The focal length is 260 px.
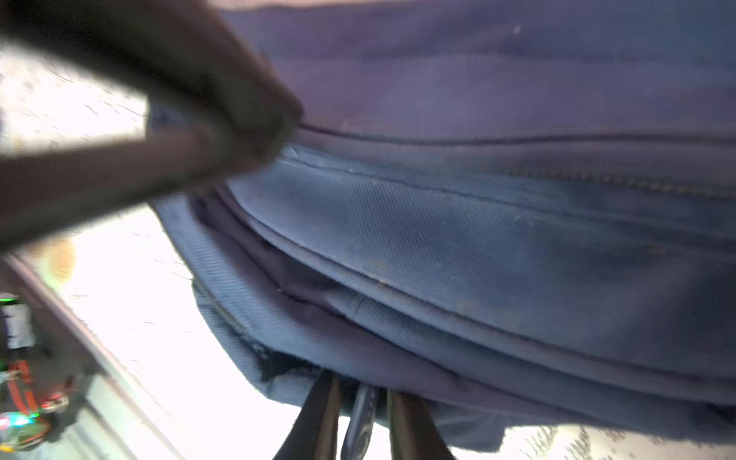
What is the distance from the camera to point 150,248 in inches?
8.06

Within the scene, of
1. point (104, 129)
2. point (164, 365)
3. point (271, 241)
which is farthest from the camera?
point (104, 129)

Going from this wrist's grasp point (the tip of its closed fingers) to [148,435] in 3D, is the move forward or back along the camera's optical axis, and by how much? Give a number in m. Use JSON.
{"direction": "forward", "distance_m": 0.099}

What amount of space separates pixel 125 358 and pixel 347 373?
23.1cm

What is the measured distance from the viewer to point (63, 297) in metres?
0.229

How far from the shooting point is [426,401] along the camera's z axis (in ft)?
0.262

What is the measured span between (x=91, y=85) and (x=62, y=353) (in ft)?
0.722

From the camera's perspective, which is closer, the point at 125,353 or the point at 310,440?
the point at 310,440

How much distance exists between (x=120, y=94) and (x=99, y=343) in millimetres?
200

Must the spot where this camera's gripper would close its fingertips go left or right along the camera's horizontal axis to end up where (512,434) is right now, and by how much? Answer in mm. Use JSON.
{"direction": "right", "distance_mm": 76}

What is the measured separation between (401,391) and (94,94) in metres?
0.341

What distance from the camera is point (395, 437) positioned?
74 millimetres

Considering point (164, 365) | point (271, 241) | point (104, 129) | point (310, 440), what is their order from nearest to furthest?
point (310, 440), point (271, 241), point (164, 365), point (104, 129)

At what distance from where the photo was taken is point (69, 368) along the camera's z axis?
0.677 ft

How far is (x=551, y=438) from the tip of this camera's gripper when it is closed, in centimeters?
10.8

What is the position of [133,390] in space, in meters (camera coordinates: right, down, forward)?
(-0.179, 0.122, 0.200)

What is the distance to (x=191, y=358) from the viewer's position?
187 millimetres

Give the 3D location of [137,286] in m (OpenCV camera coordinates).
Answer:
(-0.181, 0.047, 0.206)

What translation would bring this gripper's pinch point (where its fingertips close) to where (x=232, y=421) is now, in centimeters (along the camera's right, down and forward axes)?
(-8.8, 7.5, 8.0)

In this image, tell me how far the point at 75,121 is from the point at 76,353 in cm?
19.4

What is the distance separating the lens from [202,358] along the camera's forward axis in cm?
18.4

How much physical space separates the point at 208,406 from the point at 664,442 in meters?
0.252

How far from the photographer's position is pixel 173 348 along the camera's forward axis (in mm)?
192

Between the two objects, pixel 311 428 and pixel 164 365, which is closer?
pixel 311 428

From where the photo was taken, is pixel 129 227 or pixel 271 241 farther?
pixel 129 227

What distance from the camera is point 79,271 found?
22.6 cm

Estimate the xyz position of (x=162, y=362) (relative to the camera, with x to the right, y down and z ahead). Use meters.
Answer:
(-0.152, 0.098, 0.194)
